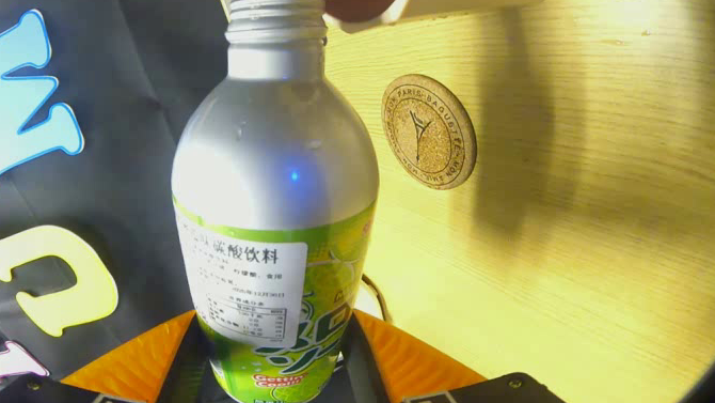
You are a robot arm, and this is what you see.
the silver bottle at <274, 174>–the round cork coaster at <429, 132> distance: 22.0cm
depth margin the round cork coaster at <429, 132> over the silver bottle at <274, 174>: 19.8cm
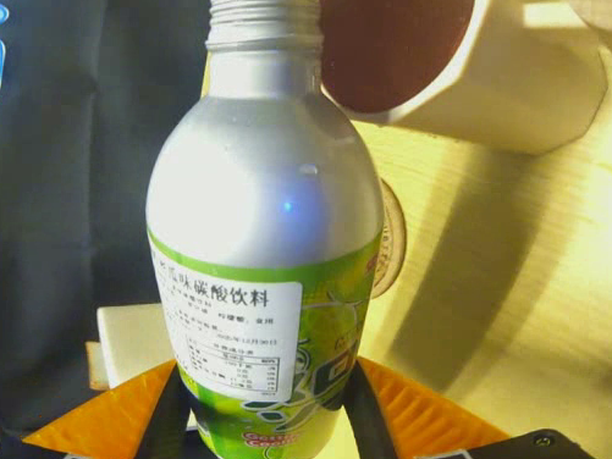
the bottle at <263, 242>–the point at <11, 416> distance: 98.0cm
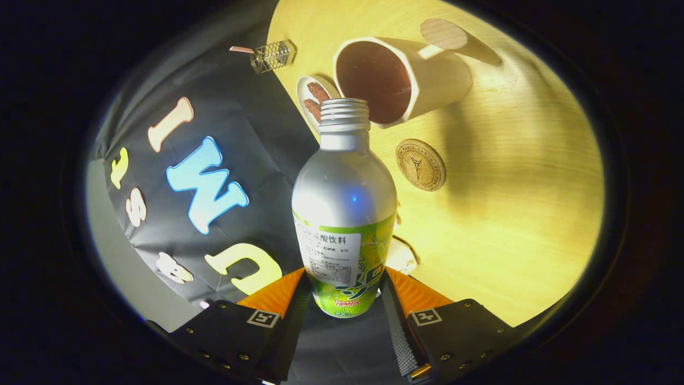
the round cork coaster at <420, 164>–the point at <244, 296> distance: 93.2cm
